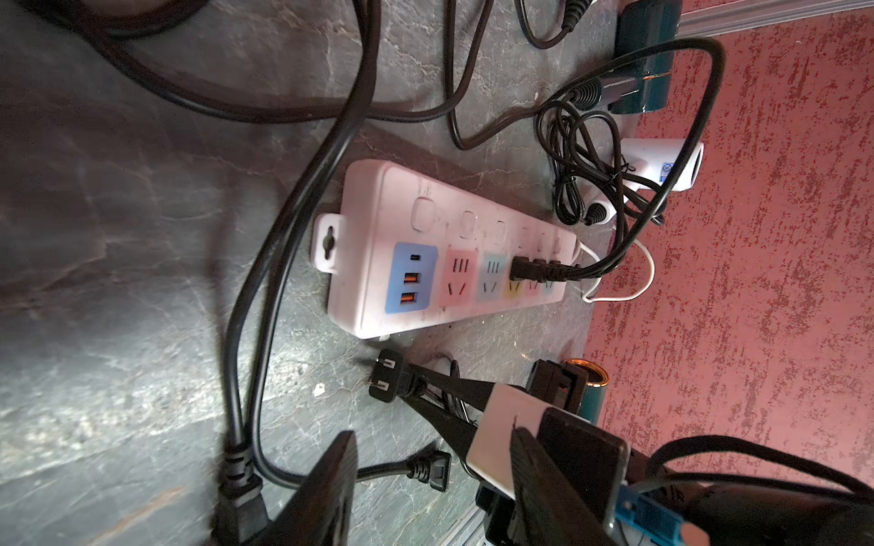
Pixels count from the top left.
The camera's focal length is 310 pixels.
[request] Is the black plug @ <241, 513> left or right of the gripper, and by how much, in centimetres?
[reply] left: 8.1
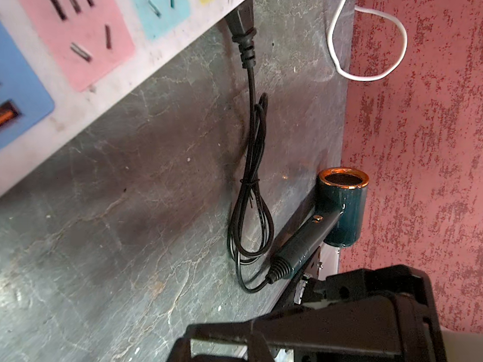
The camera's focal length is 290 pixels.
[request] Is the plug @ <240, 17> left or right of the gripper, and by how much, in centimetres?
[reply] right: 1.5
